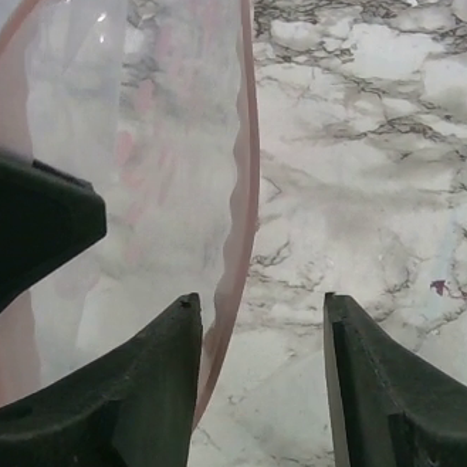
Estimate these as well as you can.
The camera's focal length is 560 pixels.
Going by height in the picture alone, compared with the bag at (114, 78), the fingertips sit lower.
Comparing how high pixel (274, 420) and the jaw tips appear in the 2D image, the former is lower.
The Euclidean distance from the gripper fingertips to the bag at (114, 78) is 0.33 meters.
